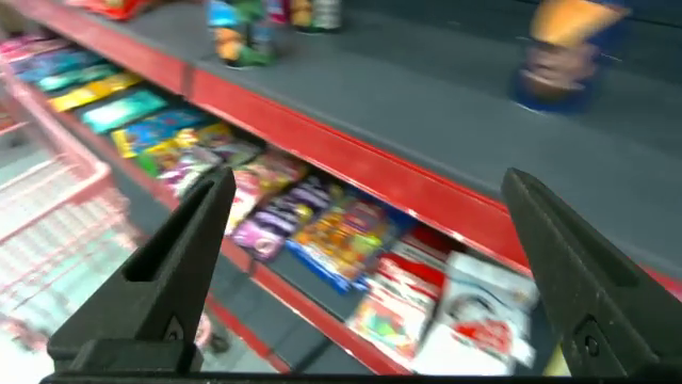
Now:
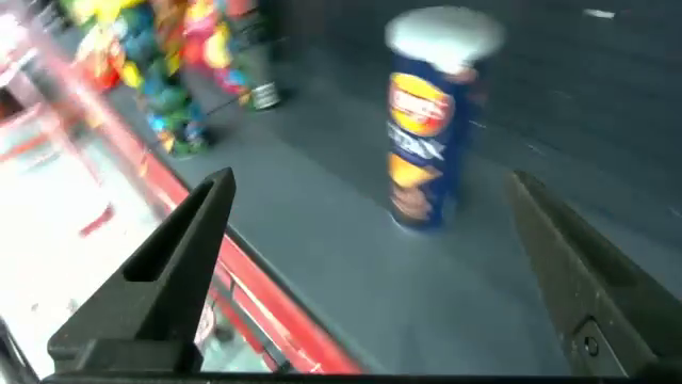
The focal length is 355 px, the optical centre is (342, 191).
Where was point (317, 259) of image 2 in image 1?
[460, 139]
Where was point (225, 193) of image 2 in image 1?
on the gripper
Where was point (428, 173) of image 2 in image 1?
[611, 10]
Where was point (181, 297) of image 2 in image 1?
on the gripper
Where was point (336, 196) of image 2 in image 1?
[445, 93]
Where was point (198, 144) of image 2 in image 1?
[266, 52]
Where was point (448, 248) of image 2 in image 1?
[590, 124]
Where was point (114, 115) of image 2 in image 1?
[138, 39]
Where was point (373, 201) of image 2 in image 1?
[488, 94]
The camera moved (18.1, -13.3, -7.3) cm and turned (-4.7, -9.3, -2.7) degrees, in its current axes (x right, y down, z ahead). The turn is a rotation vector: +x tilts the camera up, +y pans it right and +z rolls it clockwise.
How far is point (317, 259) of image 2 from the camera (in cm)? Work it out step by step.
Match in image 1: (460, 139)
Lens distortion: small
Corrected for the turn = (460, 139) rotated by (4.7, 9.3, 2.7) degrees = (534, 111)
Shift in x = 534 - 317 = 217 px
Pixels from centre = 534 - 342 = 192 px
Depth = (focal length · move right - pixels from centre · move ahead) / shift = (355 · 18.1 - 192 · (-7.3)) / 217 = (6425.5 - (-1401.6)) / 217 = 7827.1 / 217 = 36.1 cm
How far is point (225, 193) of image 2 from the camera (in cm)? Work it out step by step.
Match in image 1: it moves with the camera, so can't triangulate
Depth by eye ≈ 11.7 cm
